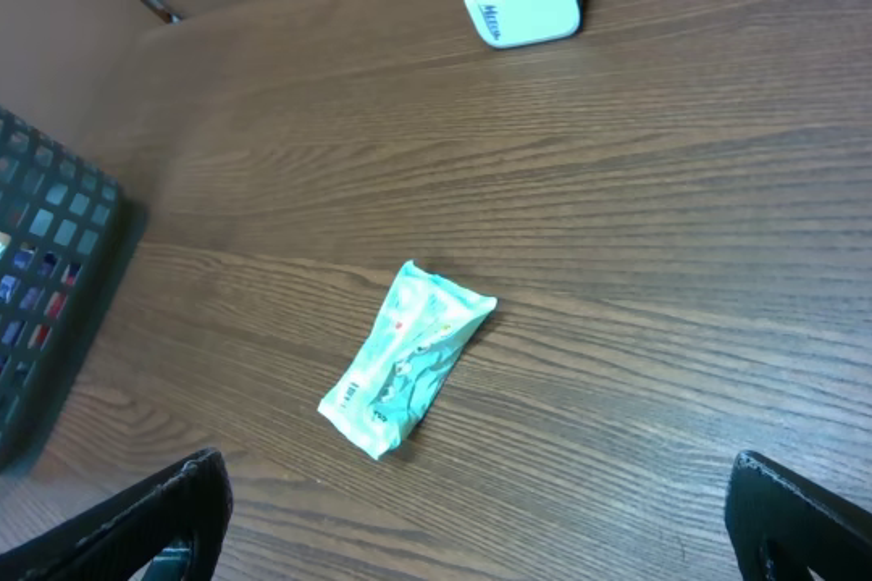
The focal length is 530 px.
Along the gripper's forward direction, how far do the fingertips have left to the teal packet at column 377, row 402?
The teal packet at column 377, row 402 lies ahead of the gripper tips, along the gripper axis, by 19.3 cm.
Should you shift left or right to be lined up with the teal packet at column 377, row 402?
From the hand's current position, the teal packet at column 377, row 402 is to the left.
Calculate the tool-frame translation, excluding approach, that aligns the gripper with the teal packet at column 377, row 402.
The sideways and vertical offset from the gripper's axis to the teal packet at column 377, row 402 is 6.2 cm left and 12.8 cm down.
